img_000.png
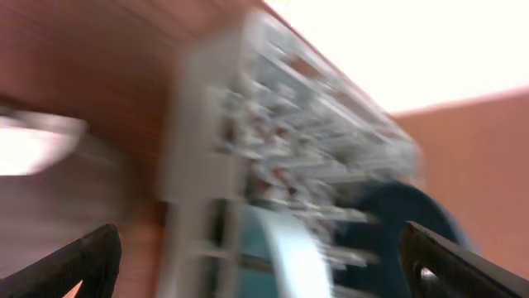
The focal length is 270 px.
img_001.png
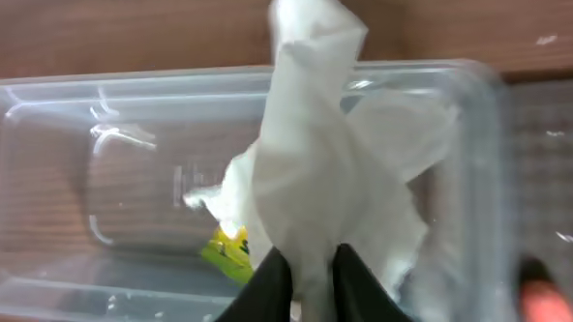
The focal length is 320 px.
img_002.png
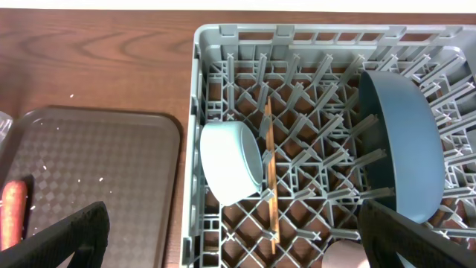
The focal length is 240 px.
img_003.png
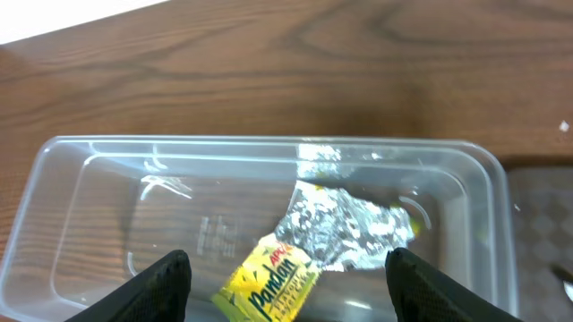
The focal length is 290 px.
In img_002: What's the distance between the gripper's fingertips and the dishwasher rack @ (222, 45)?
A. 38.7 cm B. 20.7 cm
A.
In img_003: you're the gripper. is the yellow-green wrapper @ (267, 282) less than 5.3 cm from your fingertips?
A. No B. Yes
A.
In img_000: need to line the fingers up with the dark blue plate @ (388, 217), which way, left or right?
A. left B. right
B.
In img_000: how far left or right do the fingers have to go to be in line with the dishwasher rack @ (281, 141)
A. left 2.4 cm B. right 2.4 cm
B.
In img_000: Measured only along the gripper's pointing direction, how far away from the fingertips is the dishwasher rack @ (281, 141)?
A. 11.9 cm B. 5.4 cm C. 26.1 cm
C.
